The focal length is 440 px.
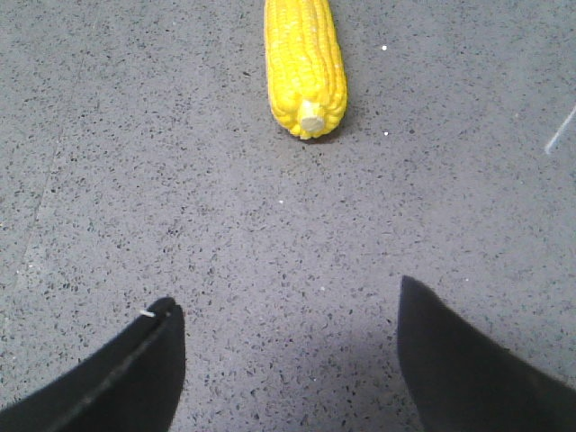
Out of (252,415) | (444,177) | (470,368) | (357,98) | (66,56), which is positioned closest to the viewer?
(470,368)

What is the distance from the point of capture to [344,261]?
0.833 ft

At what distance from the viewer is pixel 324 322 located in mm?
237

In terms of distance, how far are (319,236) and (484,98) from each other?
0.161m

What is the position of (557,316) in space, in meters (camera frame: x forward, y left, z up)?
(0.237, -0.145, -0.059)

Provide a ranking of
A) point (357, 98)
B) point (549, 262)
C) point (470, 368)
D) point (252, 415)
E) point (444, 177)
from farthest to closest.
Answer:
point (357, 98) → point (444, 177) → point (549, 262) → point (252, 415) → point (470, 368)

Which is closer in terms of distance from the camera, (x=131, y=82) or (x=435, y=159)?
(x=435, y=159)

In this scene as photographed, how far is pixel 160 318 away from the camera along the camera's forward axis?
0.324ft

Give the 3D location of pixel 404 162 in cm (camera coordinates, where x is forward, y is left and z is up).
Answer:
(28.7, -7.7, 2.8)

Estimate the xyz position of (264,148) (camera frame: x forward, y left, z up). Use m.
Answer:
(0.295, 0.014, 0.038)

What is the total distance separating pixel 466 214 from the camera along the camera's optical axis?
0.268 meters

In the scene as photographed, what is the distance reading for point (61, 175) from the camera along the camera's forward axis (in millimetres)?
285

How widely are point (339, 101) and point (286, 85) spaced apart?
34 mm

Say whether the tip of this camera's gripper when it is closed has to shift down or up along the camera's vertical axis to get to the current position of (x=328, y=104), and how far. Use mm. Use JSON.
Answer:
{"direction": "up", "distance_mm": 93}

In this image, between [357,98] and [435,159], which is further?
[357,98]

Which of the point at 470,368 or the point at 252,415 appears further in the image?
the point at 252,415

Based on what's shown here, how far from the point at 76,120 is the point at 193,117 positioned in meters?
0.079

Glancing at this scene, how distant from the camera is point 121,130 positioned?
11.91 inches

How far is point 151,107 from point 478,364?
28.3 cm

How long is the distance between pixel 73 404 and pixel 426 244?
222 mm

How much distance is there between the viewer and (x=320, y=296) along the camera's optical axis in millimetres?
244

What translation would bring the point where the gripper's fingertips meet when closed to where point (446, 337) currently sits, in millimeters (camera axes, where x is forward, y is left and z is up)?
(-28, -29, 6)

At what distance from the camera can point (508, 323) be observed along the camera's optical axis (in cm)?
23.6

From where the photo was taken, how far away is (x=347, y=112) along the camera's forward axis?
0.309m

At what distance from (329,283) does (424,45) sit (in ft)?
0.679

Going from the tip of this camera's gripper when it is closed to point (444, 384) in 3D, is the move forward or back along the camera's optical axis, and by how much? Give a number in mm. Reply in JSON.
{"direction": "back", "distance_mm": 27}

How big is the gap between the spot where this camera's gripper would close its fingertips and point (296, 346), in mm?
122
